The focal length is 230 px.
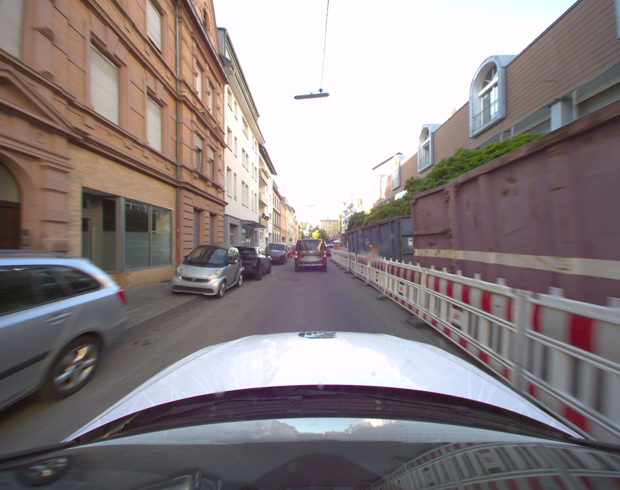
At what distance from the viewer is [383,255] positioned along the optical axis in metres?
8.40

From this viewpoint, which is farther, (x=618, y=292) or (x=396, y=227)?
(x=396, y=227)

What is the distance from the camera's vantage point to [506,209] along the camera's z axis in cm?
289

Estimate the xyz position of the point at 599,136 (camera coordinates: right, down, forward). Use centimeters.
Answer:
(231, -86, 188)

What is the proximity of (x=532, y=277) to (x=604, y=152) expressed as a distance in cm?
134

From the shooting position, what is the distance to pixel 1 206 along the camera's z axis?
181 inches

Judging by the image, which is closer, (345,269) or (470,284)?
(470,284)

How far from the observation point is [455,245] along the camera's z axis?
13.0 ft

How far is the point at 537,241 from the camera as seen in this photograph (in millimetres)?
2510

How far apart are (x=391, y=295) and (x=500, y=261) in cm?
331

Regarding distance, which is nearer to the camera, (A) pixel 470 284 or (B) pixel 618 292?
(B) pixel 618 292

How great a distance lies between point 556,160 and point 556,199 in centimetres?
37

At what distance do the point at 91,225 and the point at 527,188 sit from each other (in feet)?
32.5

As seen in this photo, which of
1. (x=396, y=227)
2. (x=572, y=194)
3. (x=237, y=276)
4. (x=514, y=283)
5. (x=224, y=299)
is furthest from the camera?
(x=237, y=276)

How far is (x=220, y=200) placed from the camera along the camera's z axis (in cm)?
1398

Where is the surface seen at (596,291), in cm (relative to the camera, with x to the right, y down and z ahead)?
(244, 41, 201)

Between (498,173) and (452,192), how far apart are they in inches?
37.4

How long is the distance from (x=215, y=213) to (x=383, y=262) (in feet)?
35.1

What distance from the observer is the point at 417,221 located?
5146 millimetres

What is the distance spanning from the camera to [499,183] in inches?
117

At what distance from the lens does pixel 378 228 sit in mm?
8486

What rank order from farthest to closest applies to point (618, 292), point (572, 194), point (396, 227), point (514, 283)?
point (396, 227)
point (514, 283)
point (572, 194)
point (618, 292)

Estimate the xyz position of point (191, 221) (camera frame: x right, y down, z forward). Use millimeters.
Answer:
(-5779, -1011, 10899)
